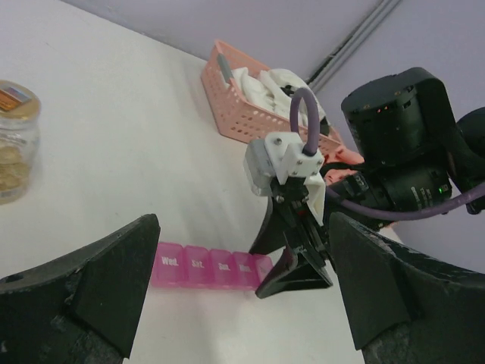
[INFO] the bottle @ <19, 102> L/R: Left.
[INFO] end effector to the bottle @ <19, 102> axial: 9.6 centimeters.
